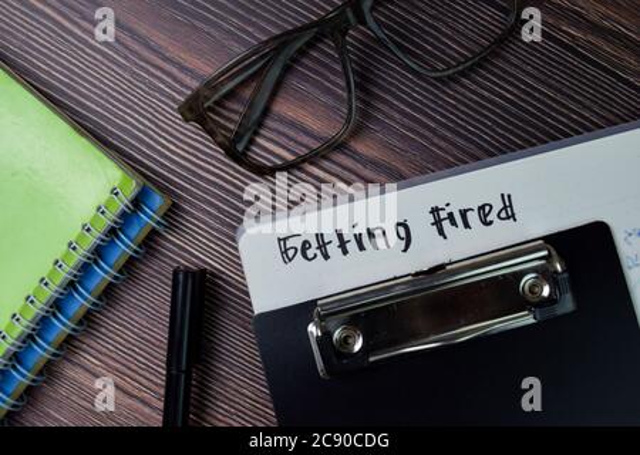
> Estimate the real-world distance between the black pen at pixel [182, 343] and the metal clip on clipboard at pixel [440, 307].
~106 mm.
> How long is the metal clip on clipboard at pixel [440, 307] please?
~100 mm.
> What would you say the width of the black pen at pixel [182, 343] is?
~13 mm.
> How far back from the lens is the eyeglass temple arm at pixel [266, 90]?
~488 mm.
